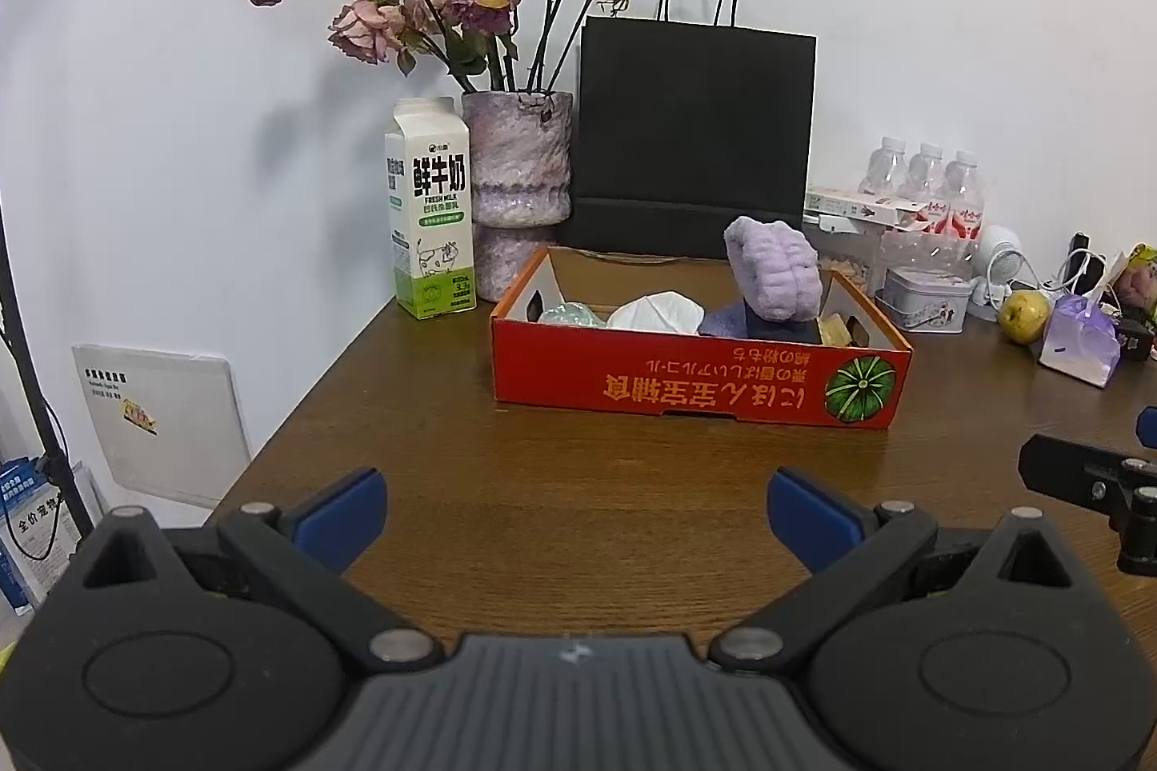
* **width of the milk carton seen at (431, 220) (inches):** 3
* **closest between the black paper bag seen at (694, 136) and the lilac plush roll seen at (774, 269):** lilac plush roll
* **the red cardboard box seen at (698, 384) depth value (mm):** 440
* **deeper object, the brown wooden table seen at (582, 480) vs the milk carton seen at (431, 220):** milk carton
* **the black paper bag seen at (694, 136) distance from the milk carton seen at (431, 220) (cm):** 29
